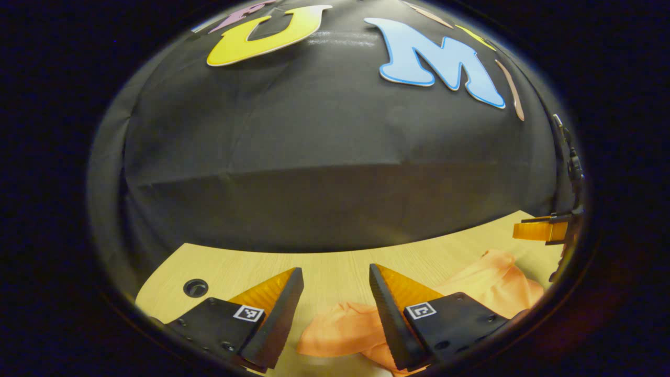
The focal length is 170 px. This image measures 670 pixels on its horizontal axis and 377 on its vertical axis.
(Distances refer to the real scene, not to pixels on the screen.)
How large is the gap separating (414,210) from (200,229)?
0.534m

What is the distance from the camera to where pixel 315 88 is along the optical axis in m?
0.256

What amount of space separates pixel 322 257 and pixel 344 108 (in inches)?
13.32

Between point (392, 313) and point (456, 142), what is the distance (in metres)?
0.374

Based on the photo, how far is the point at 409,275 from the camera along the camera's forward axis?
251 mm

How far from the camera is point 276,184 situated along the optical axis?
29.7cm

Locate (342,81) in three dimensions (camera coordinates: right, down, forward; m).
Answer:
(0.015, -0.239, 0.253)

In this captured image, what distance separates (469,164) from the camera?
29.4 centimetres

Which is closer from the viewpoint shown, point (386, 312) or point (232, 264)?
point (386, 312)

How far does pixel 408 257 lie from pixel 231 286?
1.193ft

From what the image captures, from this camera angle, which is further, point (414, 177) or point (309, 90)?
point (414, 177)

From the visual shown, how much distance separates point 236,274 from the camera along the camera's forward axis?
0.844 feet

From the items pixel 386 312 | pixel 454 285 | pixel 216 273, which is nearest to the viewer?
pixel 386 312

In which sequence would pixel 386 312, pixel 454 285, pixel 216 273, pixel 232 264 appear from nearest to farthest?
pixel 386 312 → pixel 454 285 → pixel 216 273 → pixel 232 264

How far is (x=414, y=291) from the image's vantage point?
8.8 cm

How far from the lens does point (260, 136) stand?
273mm

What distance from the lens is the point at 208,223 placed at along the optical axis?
0.322 meters

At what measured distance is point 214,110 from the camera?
0.248m

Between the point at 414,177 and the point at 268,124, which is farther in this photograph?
the point at 414,177

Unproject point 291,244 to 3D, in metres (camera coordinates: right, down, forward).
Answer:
(-0.096, 0.132, 0.348)

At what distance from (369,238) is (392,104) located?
32.0 cm

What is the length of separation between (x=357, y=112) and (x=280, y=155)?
164mm

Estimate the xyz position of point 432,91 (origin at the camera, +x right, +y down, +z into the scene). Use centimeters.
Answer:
(21.0, -24.5, 25.2)
